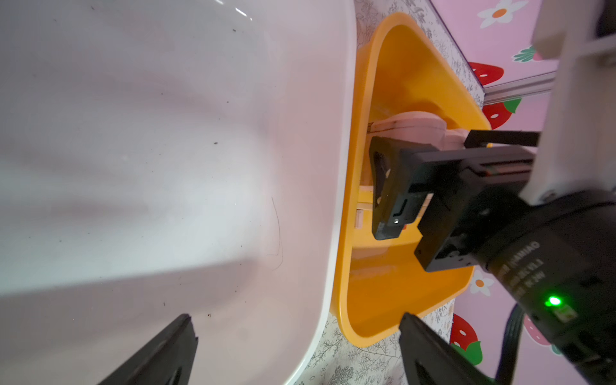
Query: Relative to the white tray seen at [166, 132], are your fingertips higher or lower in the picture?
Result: lower
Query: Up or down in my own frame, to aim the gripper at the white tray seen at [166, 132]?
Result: up
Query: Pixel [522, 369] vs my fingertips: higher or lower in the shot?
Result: lower
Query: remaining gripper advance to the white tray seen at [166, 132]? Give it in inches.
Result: 3.0 in
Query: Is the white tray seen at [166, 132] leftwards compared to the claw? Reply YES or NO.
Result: YES
